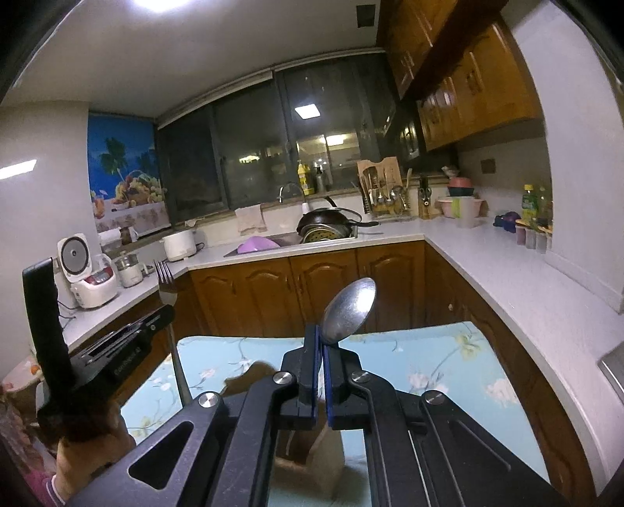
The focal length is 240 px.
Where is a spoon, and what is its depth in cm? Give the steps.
Position in the image: (345, 314)
Edge pixels: (322, 340), (373, 281)
Size in the image = sqrt((373 - 322)^2 + (340 - 281)^2) = 78 px
True size: about 3.6 cm
Depth = focal length * true size / size in the image = 240 * 3.6 / 78 = 11.1 cm
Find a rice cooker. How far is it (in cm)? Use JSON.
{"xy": [180, 245], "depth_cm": 159.1}
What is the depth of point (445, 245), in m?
0.862
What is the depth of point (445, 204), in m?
1.330
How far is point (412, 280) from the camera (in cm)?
119.2
